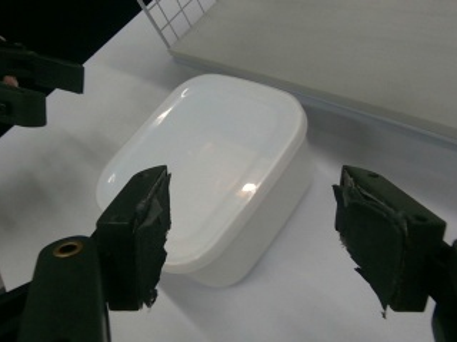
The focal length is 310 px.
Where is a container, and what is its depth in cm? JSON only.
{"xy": [223, 131], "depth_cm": 19.2}
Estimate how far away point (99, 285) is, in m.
0.06
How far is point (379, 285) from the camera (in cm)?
8.0
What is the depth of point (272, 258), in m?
0.20
